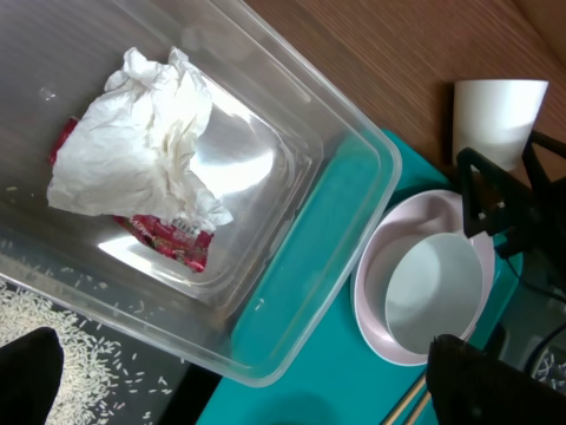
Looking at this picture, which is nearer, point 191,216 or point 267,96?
point 191,216

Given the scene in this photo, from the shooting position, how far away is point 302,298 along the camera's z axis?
283mm

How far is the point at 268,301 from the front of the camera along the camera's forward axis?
345 millimetres

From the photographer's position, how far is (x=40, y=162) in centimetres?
26.0

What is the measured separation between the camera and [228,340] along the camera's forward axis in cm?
33.2

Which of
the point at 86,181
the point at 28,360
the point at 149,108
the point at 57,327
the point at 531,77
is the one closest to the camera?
the point at 28,360

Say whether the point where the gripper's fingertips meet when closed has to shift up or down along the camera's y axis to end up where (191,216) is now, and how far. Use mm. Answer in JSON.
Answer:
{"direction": "up", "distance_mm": 31}

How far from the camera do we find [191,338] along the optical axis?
271mm

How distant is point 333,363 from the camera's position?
401 millimetres

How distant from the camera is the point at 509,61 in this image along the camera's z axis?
445mm

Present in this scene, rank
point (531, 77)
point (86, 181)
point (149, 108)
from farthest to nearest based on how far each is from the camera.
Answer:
point (531, 77) > point (149, 108) > point (86, 181)

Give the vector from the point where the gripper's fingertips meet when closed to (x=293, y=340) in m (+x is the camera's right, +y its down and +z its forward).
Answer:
(0.016, 0.052, 0.164)

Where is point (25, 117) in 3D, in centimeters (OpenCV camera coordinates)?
(-18.1, -6.7, 25.2)

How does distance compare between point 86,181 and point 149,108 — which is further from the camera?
point 149,108

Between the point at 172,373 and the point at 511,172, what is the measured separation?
39.8 cm

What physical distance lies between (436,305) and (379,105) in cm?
21.8

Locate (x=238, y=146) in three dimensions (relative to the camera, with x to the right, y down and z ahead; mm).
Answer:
(-38, -55, 321)

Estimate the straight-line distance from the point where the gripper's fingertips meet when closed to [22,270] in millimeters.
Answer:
168

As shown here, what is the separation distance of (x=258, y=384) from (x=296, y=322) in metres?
0.05

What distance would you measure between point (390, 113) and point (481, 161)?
93 mm

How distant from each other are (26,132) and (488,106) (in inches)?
15.49

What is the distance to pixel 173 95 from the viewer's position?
265 millimetres

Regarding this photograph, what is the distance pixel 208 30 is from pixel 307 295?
19.8cm

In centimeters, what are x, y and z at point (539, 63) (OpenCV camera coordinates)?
(29.0, -17.0, 46.3)

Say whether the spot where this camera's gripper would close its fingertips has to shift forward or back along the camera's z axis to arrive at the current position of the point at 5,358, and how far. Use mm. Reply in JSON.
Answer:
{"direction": "back", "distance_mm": 25}

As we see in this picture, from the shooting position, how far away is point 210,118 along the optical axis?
307 millimetres

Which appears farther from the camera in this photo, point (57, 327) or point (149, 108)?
point (57, 327)
